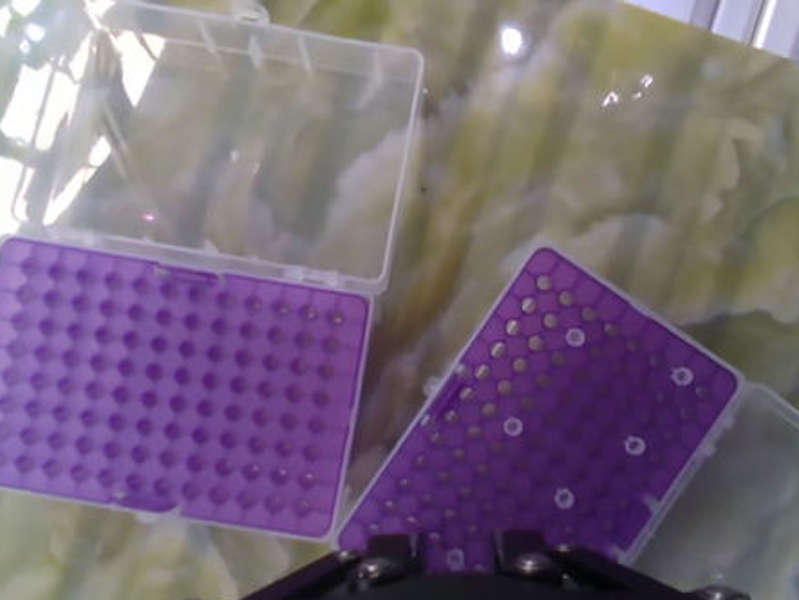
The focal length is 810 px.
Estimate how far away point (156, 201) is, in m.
0.307
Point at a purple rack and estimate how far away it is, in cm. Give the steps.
Location: (169, 378)
Opposite edges: (146, 511), (186, 270)
Size in the image = sqrt((186 - 146)^2 + (511 - 270)^2) = 244 px
Physical size ≈ 7.8 cm
Distance = focal length * physical size / size in the image = 810 * 7.8 / 244 = 25.9 cm
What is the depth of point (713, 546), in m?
0.308
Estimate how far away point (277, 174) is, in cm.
30.7
